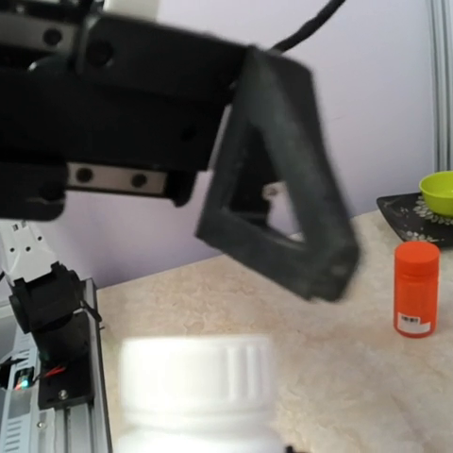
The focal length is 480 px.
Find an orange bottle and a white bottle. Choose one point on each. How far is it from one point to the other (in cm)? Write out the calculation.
Orange bottle: at (416, 288), depth ≈ 50.8 cm
White bottle: at (197, 387), depth ≈ 7.4 cm
Offset across the image ≈ 25.6 cm
Depth offset = 50.8 - 7.4 = 43.4 cm
Straight-line distance = √(offset across the image² + depth offset²) = √(25.6² + 43.4²) = 50.4 cm
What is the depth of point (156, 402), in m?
0.075
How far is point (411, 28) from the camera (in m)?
0.813
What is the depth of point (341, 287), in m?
0.101
